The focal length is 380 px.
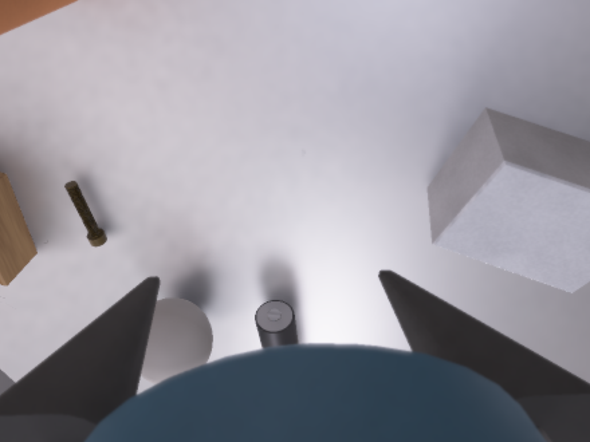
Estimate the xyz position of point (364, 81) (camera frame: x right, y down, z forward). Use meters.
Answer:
(0.021, -0.043, 0.123)

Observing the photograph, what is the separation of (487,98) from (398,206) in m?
0.05

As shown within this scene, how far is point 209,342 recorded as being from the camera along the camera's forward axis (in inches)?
8.25

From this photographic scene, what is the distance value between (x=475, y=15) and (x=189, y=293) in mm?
186

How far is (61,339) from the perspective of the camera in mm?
311

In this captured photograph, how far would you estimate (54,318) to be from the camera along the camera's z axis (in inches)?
11.21

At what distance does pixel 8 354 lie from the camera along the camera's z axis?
1.207ft

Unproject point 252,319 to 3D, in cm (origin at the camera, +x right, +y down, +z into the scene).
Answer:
(-2.6, 5.9, 22.6)

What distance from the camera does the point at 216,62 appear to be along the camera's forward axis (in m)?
0.13

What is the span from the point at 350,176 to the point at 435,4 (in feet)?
0.19

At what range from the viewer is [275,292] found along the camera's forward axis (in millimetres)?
204

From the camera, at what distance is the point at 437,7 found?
4.24 inches

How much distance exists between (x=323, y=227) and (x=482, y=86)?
0.08 m

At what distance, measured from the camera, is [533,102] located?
0.394 feet
